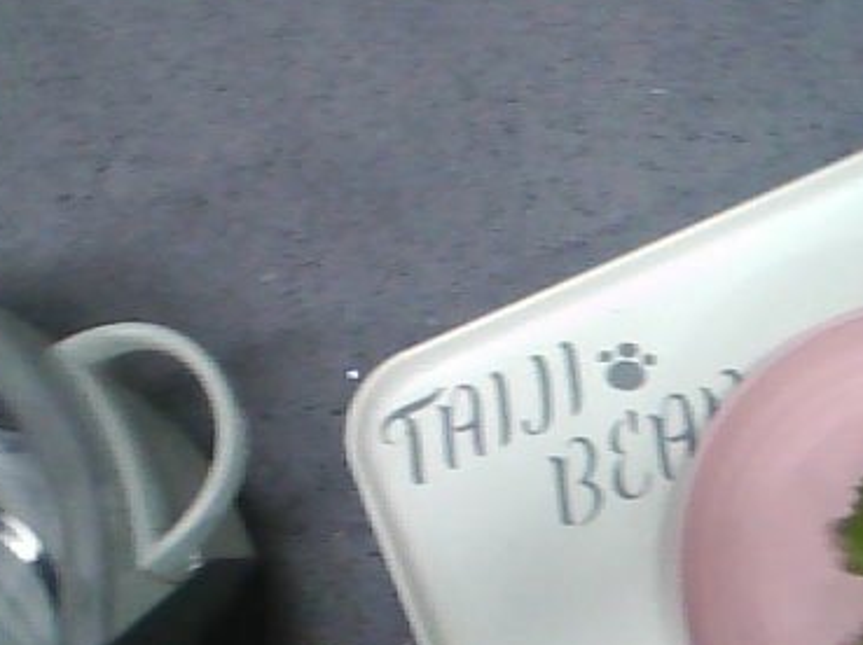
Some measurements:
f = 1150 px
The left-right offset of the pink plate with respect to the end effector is 3 inches to the right.
